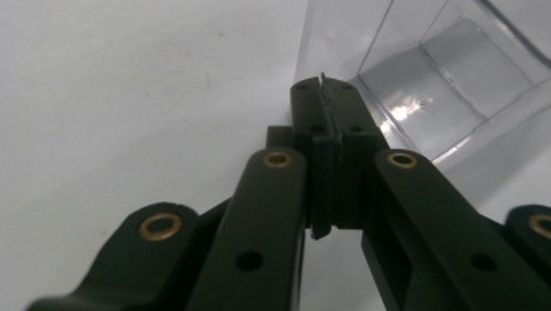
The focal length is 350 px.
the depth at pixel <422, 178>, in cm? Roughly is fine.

7cm

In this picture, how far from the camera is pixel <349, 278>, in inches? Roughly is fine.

5in

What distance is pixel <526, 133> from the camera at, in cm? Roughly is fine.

16cm

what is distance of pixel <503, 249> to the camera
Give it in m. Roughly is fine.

0.05m

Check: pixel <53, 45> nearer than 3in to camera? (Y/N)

N

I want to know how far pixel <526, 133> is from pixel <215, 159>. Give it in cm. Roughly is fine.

15cm

